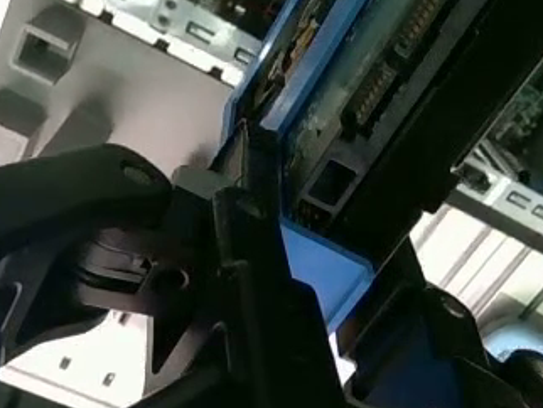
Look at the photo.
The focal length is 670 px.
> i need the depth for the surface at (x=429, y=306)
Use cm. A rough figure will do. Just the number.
12
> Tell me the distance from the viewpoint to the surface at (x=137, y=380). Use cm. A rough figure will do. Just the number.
59
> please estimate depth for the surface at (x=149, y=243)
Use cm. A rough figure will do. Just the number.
11
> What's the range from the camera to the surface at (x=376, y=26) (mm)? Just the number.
128
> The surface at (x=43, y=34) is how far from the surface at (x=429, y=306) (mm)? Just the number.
348
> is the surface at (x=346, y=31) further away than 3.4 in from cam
yes
